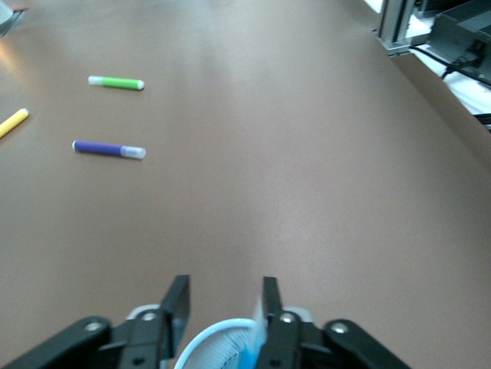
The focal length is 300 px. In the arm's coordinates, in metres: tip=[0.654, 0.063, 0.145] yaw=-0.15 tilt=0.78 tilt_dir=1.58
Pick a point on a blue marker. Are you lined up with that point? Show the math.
Blue marker: at (82, 146)
Spot straight below the gripper: (242, 315)
Offset right in the image: about -0.272 m
Offset up in the image: about 0.290 m
Image right, in the arm's axes = (cos(yaw), sin(yaw)) = (cos(-0.15), sin(-0.15)) = (0.989, -0.149)
Image up, in the arm's axes = (-sin(yaw), cos(yaw)) = (0.149, 0.989)
Move = offset right * image right + offset up * image up = -0.272 * (0.989, -0.149) + 0.290 * (0.149, 0.989) = (-0.226, 0.327) m
Target = tip + move = (0.654, 0.063) + (-0.226, 0.327) = (0.428, 0.390) m
Distance to move = sqrt((-0.226)^2 + 0.327^2) = 0.397 m
Lined up (within 0.02 m)? 0.397 >= 0.02, so no
